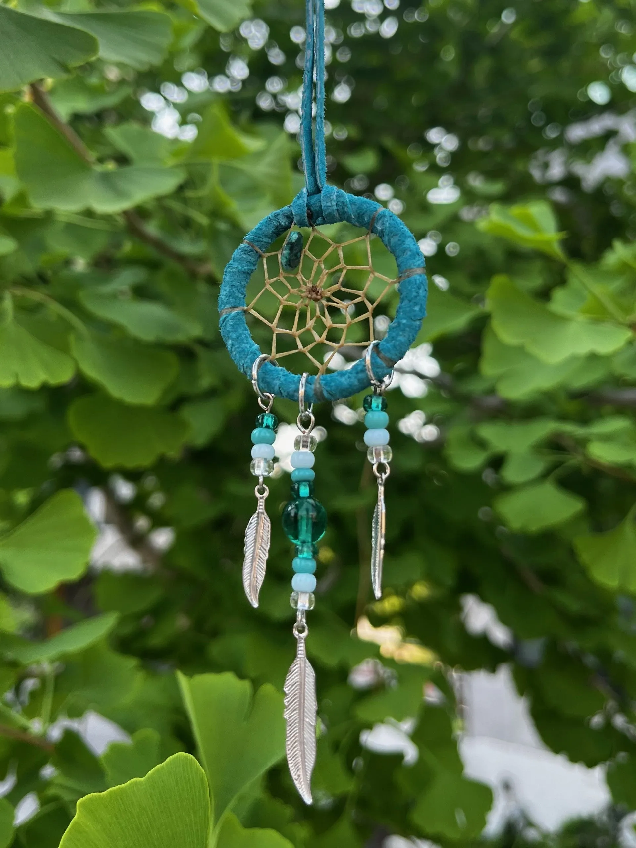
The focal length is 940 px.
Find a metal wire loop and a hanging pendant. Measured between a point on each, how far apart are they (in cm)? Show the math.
Metal wire loop: at (261, 395), depth ≈ 21.3 cm
Hanging pendant: at (300, 715), depth ≈ 20.6 cm
Gap across the image ≈ 7.0 cm
Depth gap = 21.3 - 20.6 = 0.7 cm
Total distance = √(gap across the image² + depth gap²) = √(7.0² + 0.7²) = 7.0 cm
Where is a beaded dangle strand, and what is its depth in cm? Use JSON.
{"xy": [303, 600], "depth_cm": 21.2}
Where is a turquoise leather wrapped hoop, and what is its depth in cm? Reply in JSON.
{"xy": [317, 216], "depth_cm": 21.3}
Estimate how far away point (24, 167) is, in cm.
27.6
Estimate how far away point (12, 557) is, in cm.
28.1
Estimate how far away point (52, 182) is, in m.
0.282
